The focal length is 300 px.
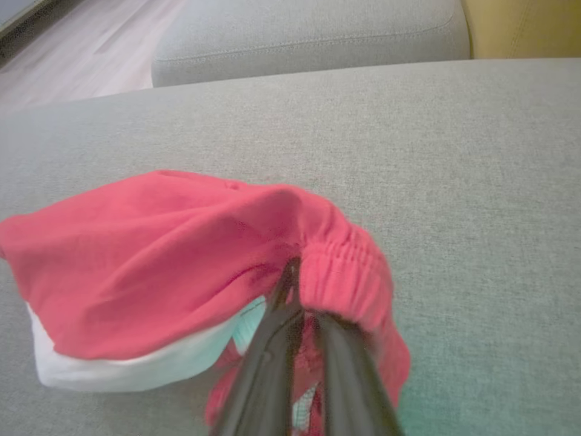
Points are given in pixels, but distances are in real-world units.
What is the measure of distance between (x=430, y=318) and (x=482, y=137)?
15.2cm

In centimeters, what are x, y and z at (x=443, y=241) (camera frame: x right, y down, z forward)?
(9.5, 1.4, 17.8)

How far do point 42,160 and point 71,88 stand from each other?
1422mm

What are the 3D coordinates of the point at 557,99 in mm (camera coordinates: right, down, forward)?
(223, -100, 238)

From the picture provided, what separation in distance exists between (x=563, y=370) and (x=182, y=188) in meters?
0.217

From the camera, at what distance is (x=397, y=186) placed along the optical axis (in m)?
0.209

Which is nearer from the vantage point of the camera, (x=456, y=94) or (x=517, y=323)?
(x=517, y=323)

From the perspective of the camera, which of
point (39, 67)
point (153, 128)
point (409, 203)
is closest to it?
point (409, 203)

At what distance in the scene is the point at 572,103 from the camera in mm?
232

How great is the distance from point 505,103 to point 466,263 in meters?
0.164

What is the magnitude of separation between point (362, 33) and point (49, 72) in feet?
6.135

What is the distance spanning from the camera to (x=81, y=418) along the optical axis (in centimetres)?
17.0

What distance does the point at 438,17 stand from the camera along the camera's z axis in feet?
1.481

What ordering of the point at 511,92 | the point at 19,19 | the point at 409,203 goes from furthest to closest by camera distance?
1. the point at 19,19
2. the point at 511,92
3. the point at 409,203

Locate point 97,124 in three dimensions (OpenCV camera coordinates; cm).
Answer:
(-22.9, -11.1, 36.9)

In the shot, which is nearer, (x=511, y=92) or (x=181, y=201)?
(x=181, y=201)

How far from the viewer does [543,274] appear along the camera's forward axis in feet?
0.508

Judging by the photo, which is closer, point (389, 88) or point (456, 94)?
point (456, 94)

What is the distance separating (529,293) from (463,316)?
0.039 metres

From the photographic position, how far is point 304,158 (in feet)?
0.808

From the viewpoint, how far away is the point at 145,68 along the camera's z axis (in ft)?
4.542

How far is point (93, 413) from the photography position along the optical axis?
17.0 cm

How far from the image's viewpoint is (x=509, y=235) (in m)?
0.172
